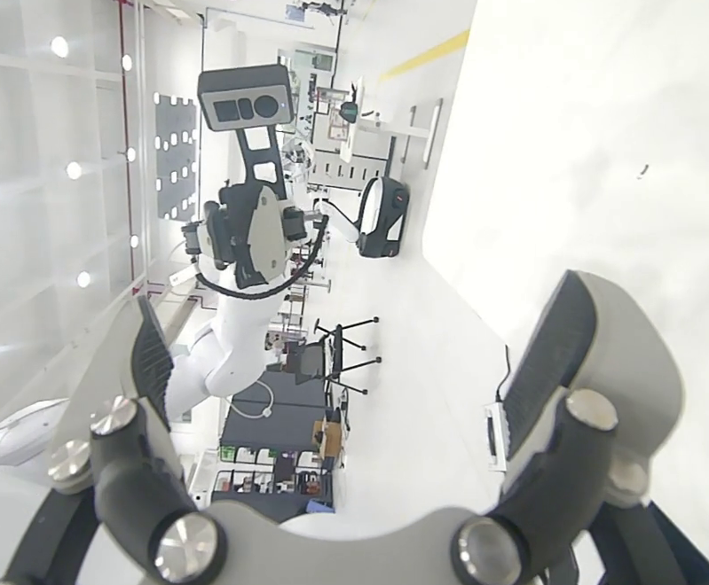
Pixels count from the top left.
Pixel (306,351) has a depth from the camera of 437.2 cm.
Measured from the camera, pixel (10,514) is 38.0 cm away.
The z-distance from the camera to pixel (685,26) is 28.1 cm.
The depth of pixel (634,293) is 30.7 cm.
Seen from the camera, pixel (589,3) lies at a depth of 38.1 cm.
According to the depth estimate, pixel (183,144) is 663.8 cm from the camera.
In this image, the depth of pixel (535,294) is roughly 42.2 cm.
